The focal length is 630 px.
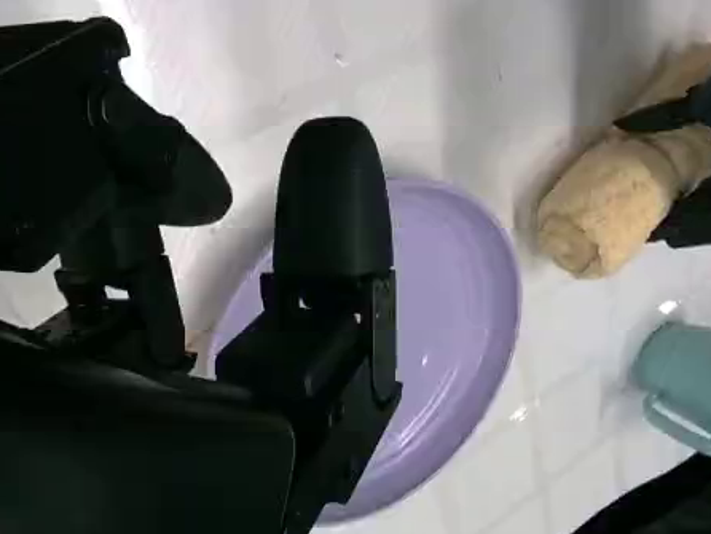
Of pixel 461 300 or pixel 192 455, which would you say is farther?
pixel 461 300

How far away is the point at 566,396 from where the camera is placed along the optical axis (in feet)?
1.642

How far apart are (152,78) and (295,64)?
0.222 feet

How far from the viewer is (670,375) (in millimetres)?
519

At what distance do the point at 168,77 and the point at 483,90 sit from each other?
0.585 feet

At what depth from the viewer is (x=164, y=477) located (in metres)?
0.066

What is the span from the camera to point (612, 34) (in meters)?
0.393

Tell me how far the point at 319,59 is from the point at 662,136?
0.677ft

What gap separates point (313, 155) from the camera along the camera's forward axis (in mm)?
117

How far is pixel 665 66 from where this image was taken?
0.427m

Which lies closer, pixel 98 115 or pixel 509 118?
pixel 98 115

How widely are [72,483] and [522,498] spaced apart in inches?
20.09

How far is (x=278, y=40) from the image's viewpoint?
0.920 feet

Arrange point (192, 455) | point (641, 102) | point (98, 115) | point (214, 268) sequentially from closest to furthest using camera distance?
point (192, 455)
point (98, 115)
point (214, 268)
point (641, 102)

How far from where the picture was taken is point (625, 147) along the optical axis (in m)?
0.372

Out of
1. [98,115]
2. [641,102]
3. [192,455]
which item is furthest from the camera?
[641,102]

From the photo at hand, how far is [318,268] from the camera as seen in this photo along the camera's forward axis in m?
0.113

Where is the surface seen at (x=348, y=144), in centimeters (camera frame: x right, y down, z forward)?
(-0.2, -2.3, 11.7)

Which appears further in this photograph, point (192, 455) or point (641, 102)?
point (641, 102)

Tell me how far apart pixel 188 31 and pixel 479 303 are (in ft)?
0.767

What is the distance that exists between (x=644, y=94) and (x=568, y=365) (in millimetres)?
200

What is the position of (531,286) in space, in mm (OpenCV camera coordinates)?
(118, 13, 434)

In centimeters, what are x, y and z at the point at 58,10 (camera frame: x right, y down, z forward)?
(-11.3, -9.8, 22.9)
